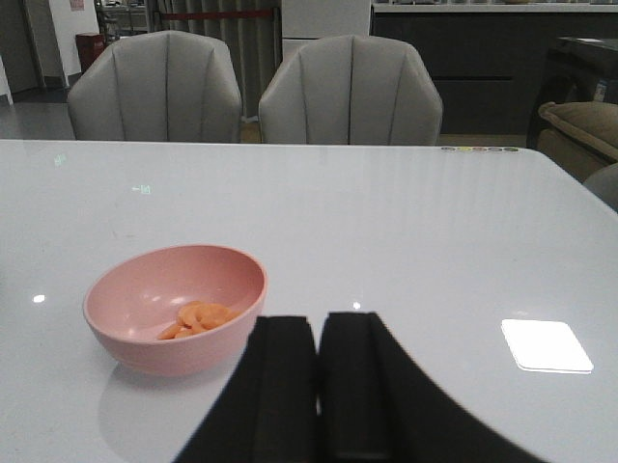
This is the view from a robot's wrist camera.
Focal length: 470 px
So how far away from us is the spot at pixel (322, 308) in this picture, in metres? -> 0.441
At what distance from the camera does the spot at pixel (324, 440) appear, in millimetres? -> 88
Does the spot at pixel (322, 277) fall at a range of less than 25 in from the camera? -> Yep
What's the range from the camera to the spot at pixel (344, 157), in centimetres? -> 84.9
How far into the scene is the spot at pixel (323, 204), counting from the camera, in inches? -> 25.9
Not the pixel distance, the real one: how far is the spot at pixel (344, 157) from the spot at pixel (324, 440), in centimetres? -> 77.9
